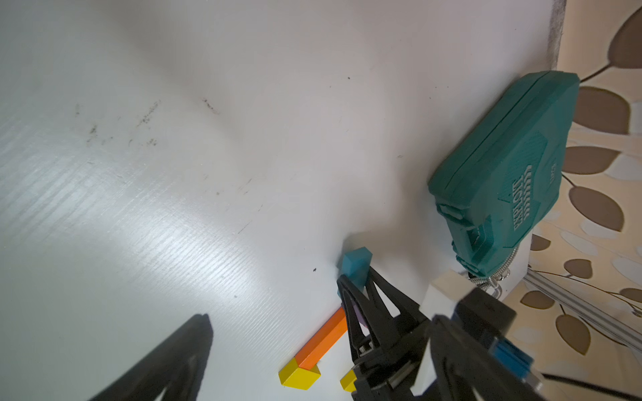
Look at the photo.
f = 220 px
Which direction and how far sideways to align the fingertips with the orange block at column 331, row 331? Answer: right 0.6 inches
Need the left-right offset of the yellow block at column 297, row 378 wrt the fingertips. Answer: left 1.2 inches
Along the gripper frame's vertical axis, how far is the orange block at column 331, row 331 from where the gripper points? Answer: down 7.5 inches
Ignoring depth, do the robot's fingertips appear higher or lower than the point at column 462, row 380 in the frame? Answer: higher
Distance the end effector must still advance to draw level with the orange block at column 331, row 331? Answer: around 5.0 inches
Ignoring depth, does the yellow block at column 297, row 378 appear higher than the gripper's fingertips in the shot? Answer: no
